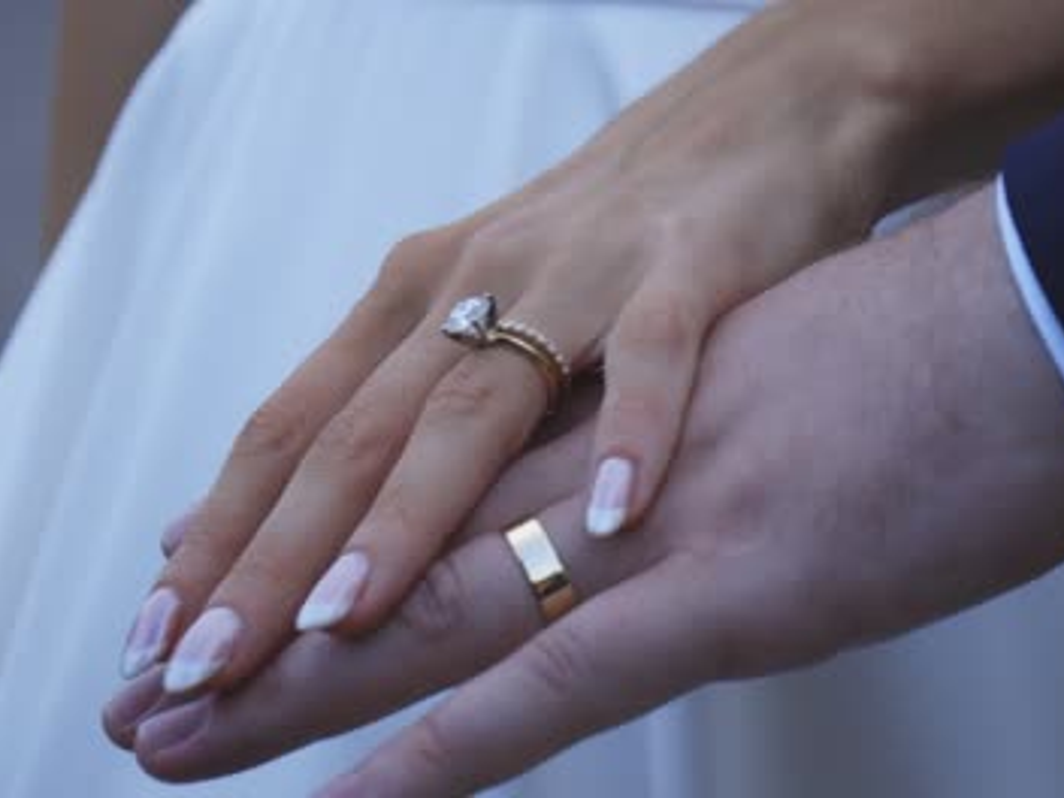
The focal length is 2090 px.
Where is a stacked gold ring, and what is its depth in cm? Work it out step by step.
Position in the image: (515, 337)
Edges: (454, 306), (569, 382)
Span in pixels = sqrt((569 - 454)**2 + (382 - 306)**2) = 138 px
Real span ~ 2.7 cm
Distance from the camera = focal length * real span / span in pixels = 2090 * 2.7 / 138 = 40.9 cm
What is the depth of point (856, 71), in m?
0.45
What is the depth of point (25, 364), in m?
0.48
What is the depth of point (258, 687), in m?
0.36
